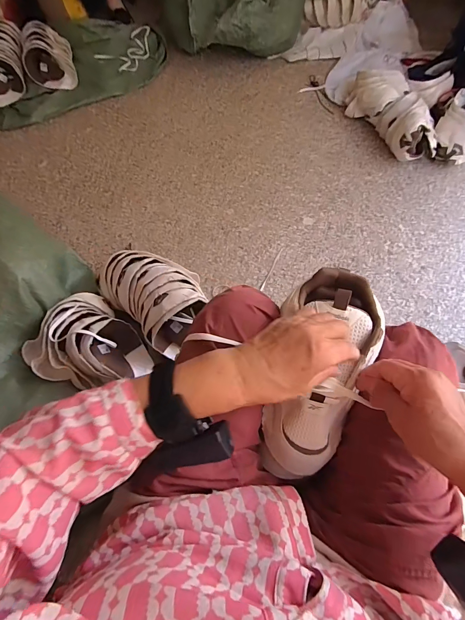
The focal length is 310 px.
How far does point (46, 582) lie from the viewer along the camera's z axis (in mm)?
232

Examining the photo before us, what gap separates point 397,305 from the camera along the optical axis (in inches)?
33.78

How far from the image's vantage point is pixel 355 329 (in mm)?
346

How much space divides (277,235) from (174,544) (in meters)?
0.84

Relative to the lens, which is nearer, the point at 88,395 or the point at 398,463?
the point at 88,395

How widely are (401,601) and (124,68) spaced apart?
1.75m

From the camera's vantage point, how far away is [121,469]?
0.27 m

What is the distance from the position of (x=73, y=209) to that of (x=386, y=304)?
39.99 inches

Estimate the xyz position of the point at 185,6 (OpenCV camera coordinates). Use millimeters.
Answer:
(-182, -1176, 1209)

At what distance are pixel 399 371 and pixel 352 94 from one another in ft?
3.93

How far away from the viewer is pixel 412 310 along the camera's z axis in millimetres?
849

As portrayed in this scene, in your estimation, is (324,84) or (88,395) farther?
(324,84)

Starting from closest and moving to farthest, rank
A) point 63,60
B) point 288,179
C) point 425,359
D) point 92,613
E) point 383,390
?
point 92,613 → point 383,390 → point 425,359 → point 288,179 → point 63,60

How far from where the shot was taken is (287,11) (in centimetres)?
120.3

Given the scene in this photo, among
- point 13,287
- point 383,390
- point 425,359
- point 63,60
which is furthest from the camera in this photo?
point 63,60

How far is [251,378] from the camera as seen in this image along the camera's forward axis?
0.27 m

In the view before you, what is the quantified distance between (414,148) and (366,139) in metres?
0.20

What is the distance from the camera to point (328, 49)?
1317 millimetres

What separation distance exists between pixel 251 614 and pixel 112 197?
1105 millimetres

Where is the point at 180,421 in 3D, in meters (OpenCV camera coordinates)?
(-0.046, 0.098, 0.274)

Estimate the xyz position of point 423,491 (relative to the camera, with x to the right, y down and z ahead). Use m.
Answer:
(0.190, 0.180, 0.310)

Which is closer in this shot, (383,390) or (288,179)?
(383,390)

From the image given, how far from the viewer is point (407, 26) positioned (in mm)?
1292
